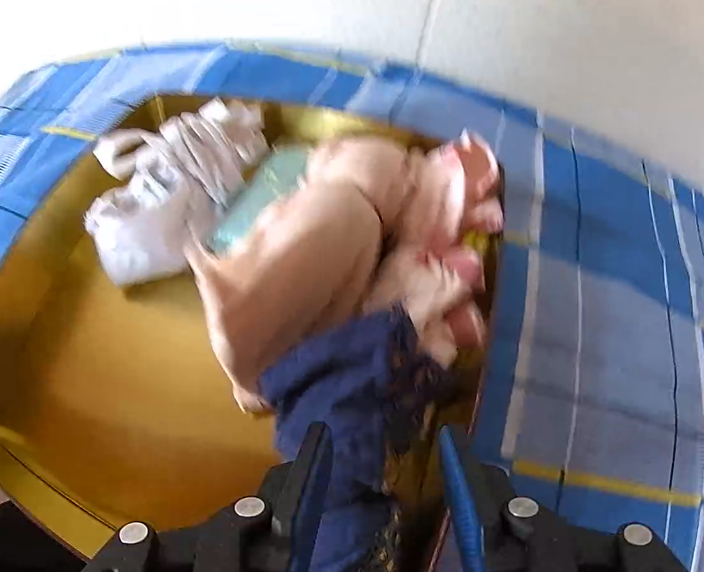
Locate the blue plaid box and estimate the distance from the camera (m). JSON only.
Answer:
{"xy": [649, 330], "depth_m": 0.238}

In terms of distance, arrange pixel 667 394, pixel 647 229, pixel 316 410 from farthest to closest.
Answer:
pixel 647 229
pixel 667 394
pixel 316 410

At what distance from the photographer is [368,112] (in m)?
0.345

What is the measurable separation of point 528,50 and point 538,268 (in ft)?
0.840

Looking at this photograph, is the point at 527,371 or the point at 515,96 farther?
the point at 515,96

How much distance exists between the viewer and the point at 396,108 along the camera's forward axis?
0.350 meters

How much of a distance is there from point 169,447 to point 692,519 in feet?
1.148

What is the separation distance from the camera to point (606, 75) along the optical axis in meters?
0.317

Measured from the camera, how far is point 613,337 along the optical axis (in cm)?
23.2

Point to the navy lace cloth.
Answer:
[343, 387]

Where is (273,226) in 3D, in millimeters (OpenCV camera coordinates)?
(-37, -29, 183)

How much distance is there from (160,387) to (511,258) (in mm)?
251

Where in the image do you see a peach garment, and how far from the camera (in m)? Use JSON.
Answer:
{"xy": [317, 253], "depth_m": 0.182}

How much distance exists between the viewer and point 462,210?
0.217 meters

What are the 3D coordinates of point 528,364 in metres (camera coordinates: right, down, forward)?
(0.109, 0.048, 0.223)

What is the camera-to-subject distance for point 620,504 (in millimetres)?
170

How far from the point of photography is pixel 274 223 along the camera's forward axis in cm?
18.4

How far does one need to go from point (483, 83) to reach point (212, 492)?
454 millimetres

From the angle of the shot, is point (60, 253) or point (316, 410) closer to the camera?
point (316, 410)

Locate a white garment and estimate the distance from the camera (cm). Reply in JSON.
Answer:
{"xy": [164, 202], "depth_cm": 22.3}

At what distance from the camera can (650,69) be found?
28.3 cm
